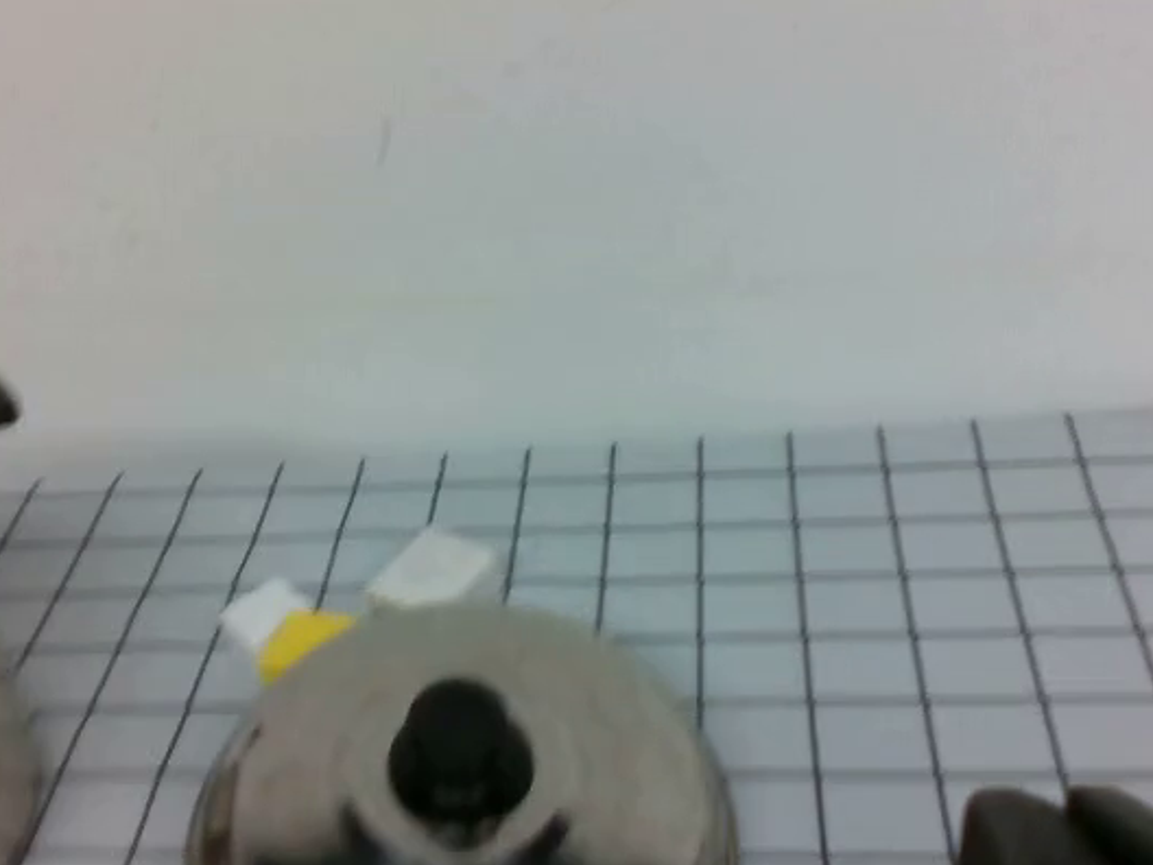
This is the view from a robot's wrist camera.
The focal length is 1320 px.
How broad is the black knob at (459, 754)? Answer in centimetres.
Approximately 5.4 cm.

